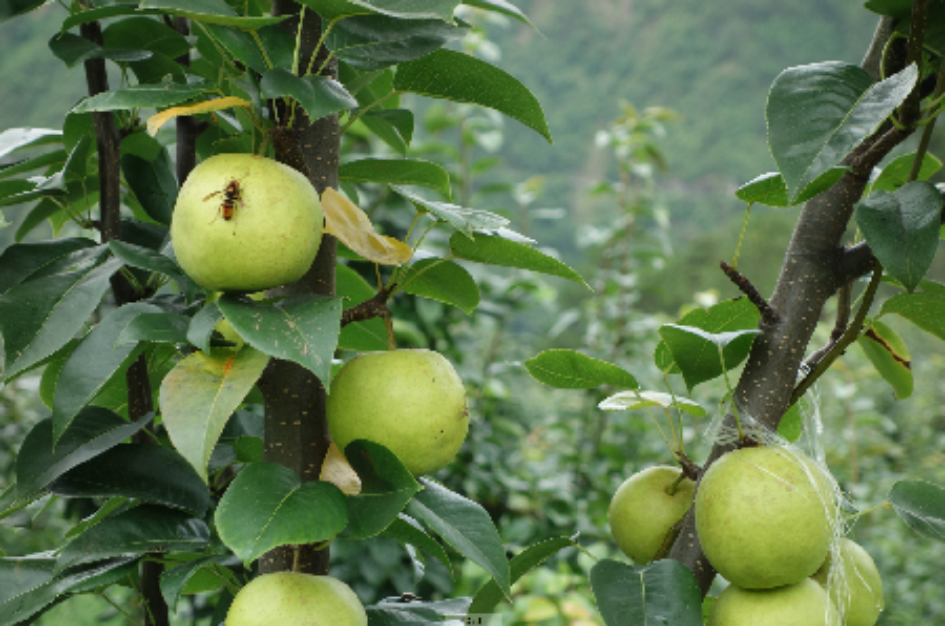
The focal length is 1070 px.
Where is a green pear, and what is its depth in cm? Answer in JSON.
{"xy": [246, 223], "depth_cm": 52.4}
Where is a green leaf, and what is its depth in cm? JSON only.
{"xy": [471, 87], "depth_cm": 61.9}
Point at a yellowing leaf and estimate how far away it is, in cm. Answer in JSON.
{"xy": [192, 112], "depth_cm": 53.9}
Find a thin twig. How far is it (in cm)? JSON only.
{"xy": [845, 339], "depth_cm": 65.4}
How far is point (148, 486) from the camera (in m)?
0.623
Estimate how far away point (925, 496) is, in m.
0.654
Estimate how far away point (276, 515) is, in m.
0.516
